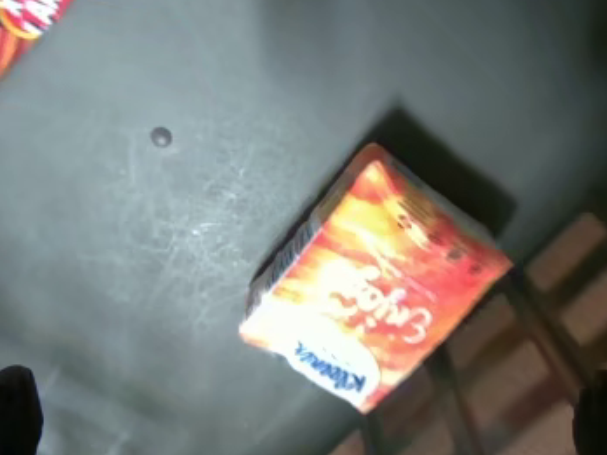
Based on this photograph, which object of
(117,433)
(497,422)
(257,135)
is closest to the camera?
(497,422)

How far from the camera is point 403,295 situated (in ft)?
0.544

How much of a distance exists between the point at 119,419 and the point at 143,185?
105mm

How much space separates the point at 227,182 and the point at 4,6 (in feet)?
0.263

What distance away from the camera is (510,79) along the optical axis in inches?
6.39

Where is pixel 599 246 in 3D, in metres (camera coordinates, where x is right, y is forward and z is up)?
(0.080, 0.152, -0.005)

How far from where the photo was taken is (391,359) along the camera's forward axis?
0.176 metres

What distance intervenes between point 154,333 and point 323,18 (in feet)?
0.422

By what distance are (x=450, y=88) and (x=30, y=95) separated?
12.9 centimetres

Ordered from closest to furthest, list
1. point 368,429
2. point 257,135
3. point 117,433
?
point 257,135, point 368,429, point 117,433

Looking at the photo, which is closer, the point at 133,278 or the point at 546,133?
the point at 546,133

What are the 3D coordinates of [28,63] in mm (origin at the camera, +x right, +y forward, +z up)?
(-84, 170, 50)

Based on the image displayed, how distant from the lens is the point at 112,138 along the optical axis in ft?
0.589

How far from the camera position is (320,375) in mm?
181

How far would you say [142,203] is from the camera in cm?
18.9

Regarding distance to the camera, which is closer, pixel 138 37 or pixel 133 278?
pixel 138 37

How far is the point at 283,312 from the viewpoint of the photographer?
17.3cm

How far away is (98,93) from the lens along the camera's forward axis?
173mm

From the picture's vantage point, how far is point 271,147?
17.8 centimetres

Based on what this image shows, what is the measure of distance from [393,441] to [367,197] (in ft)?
0.265

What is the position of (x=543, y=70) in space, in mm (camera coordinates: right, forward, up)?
(69, 161, 45)
